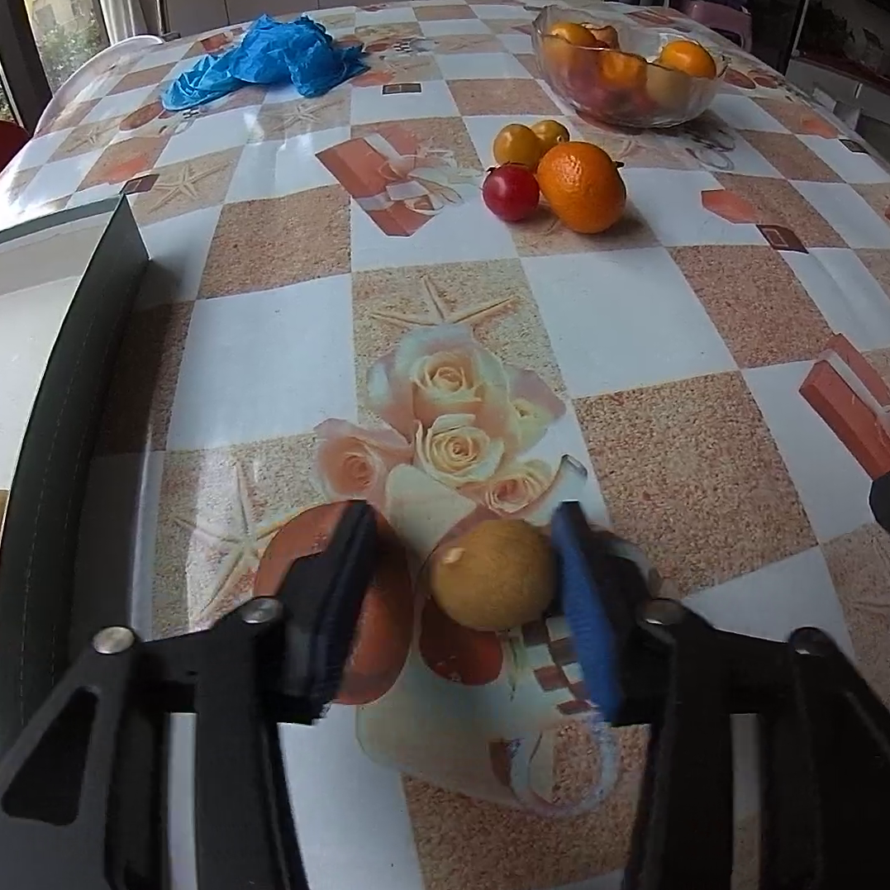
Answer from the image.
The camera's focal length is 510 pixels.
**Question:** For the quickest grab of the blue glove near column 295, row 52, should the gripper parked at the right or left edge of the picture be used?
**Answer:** Left.

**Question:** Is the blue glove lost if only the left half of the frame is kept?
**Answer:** No.

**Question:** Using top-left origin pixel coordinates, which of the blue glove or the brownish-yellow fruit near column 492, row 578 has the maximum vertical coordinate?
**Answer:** The brownish-yellow fruit.

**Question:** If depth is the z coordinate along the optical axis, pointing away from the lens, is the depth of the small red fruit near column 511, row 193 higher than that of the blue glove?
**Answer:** No.

